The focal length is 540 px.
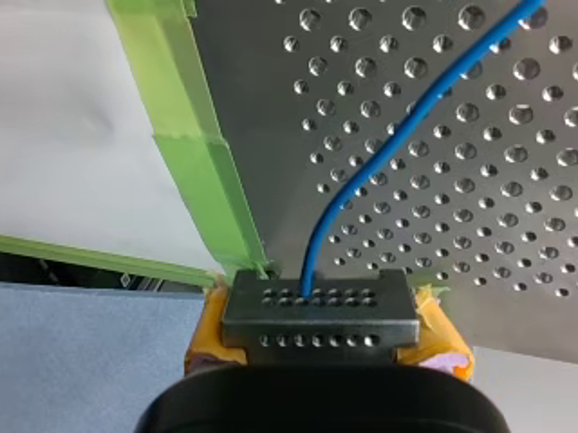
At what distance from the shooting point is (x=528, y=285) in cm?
28.8

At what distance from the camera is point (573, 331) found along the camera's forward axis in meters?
0.304

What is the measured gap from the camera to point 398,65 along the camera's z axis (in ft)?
0.716

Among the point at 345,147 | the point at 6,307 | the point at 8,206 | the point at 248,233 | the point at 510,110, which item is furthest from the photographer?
the point at 6,307

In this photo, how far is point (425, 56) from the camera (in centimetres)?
21.2

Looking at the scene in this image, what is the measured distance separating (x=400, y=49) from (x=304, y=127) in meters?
0.063

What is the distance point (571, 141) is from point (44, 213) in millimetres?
355

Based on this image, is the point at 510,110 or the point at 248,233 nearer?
the point at 510,110

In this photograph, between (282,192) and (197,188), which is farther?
(197,188)

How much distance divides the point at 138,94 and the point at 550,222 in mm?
212

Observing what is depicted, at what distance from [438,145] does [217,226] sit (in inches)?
6.20

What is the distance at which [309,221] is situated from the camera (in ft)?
1.015

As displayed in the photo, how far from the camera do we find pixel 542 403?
0.404m

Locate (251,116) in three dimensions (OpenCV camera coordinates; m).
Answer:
(-0.018, -0.048, 0.265)

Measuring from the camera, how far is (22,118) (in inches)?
13.19

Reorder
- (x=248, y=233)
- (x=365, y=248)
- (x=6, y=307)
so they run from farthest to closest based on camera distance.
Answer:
1. (x=6, y=307)
2. (x=248, y=233)
3. (x=365, y=248)

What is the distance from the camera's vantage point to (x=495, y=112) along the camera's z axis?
219mm

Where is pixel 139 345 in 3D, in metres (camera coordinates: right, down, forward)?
(-0.123, 0.107, 0.454)

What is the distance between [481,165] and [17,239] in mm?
387

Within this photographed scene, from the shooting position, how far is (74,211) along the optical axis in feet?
1.295

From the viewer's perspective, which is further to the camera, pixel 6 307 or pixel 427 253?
pixel 6 307

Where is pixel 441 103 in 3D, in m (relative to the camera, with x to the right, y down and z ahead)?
(0.063, -0.047, 0.224)

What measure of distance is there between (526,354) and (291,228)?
0.170 m
